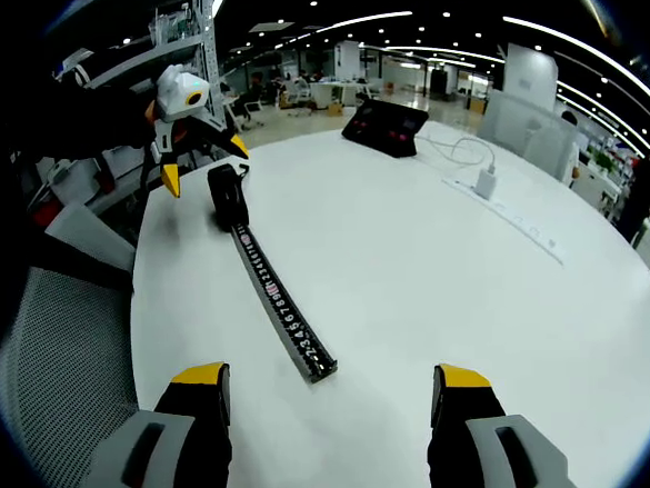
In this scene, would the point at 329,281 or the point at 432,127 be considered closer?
the point at 329,281

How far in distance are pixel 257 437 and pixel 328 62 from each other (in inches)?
258.25

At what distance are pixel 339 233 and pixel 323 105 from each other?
14.431ft

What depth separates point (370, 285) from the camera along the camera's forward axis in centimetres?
24.5

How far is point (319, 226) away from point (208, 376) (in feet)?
0.86

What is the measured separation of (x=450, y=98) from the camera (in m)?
4.27

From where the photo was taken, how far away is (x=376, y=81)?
4260 mm

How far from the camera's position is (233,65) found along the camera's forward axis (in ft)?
13.54

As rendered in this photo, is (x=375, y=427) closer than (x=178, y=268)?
Yes

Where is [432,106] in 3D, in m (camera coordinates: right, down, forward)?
(2.212, -2.892, 3.920)

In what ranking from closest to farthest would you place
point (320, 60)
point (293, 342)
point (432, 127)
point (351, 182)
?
point (293, 342) → point (351, 182) → point (432, 127) → point (320, 60)

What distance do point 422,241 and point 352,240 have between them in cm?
9.3

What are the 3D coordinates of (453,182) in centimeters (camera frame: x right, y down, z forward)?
(25.6, -12.4, 40.9)

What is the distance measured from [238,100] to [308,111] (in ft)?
5.23

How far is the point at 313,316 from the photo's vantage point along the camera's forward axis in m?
0.22

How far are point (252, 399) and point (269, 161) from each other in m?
0.49

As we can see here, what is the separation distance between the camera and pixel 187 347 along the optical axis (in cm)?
19.8

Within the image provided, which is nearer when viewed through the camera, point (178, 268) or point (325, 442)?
point (325, 442)

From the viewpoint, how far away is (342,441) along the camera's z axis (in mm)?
132

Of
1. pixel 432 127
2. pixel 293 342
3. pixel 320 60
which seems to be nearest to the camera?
pixel 293 342

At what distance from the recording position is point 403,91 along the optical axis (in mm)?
4500

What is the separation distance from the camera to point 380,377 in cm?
17.1

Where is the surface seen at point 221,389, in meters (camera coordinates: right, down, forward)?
(-0.041, 0.057, 0.073)
